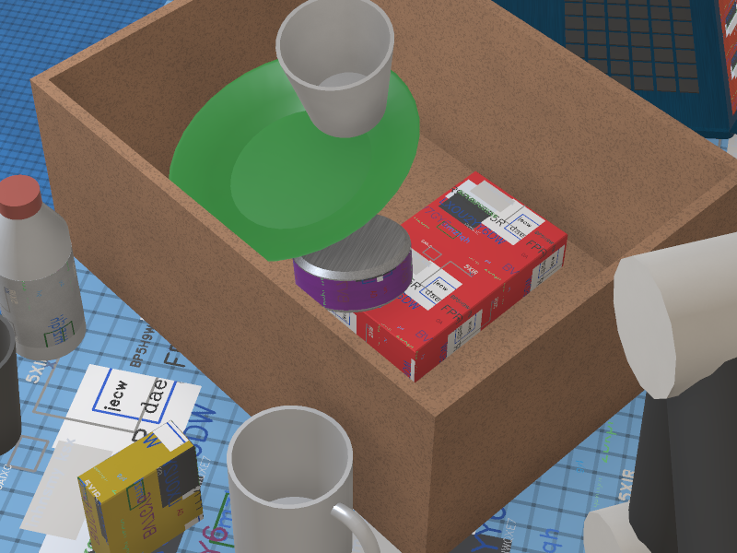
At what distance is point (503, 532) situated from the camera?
3.575 feet

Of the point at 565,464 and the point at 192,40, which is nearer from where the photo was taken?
the point at 565,464

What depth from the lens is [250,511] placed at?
3.268 feet

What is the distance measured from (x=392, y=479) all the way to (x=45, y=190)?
5.565 feet

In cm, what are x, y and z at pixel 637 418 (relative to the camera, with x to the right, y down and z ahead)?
(19.1, 10.1, 115.4)

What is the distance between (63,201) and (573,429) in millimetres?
412

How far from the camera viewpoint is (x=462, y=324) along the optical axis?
3.849ft

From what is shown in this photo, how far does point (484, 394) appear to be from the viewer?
0.97 metres

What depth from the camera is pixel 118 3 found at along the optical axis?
2934 millimetres

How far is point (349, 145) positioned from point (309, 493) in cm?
26.4

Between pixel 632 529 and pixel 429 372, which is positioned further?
pixel 429 372

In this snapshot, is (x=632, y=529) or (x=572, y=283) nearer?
(x=632, y=529)

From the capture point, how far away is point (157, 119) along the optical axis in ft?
4.07

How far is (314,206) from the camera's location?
1.17 m

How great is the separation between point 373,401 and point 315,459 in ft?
0.31

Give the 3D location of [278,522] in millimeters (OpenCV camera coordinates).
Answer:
(-55, 150, 991)

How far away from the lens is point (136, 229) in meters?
1.13
